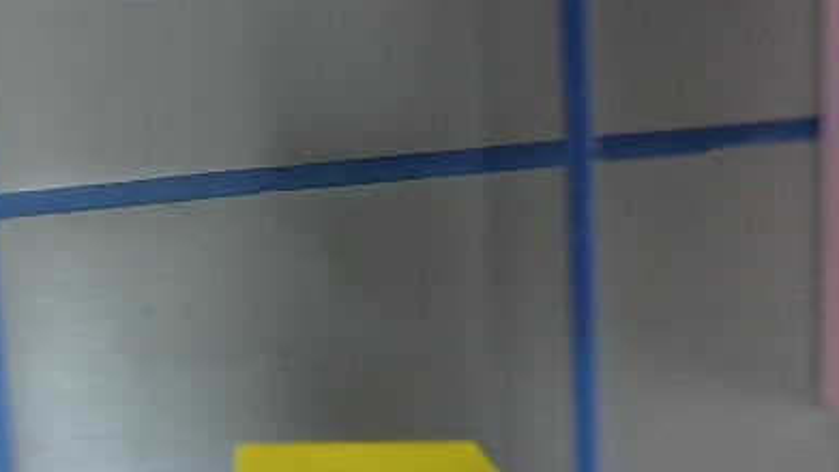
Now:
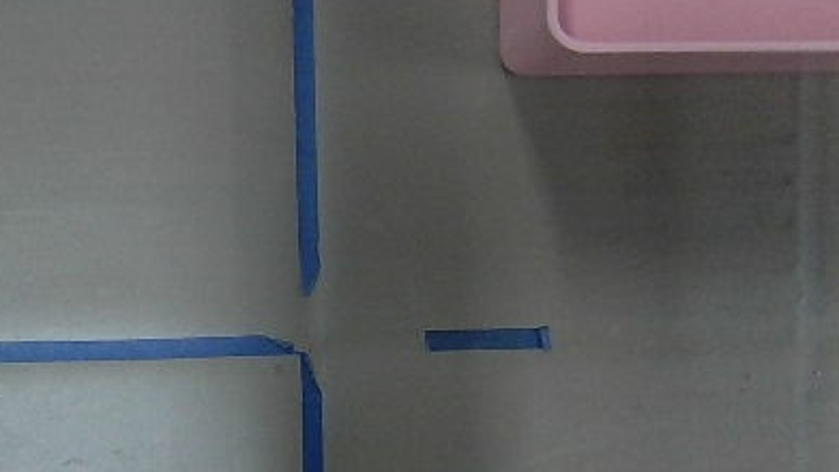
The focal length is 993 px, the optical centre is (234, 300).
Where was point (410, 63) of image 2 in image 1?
[713, 400]
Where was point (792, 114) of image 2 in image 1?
out of view
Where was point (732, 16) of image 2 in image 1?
out of view
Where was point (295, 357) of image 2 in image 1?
out of view
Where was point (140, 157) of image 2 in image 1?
out of view
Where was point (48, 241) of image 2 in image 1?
out of view
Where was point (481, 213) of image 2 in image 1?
out of view
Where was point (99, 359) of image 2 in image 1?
out of view
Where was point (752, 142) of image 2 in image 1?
out of view
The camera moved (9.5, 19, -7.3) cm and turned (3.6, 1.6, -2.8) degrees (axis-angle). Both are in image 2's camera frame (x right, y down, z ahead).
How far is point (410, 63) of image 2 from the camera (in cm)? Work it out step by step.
Same point in image 1: (713, 400)
Lens distortion: small
With the camera's turn undone = (713, 400) rotated by (-3.6, -1.6, 2.8) degrees = (676, 484)
Disparity in y = 484 - 63 = 421 px
Pixels from centre = 484 - 300 = 184 px
Depth = (focal length * move down - pixels from centre * move ahead) / disparity = (993 * 19 - 184 * (-7.3)) / 421 = (18867 - (-1343.2)) / 421 = 20210.2 / 421 = 48.0 cm
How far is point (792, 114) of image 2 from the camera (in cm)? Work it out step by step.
Same point in image 1: out of view, so can't triangulate
Depth ≈ 47.9 cm
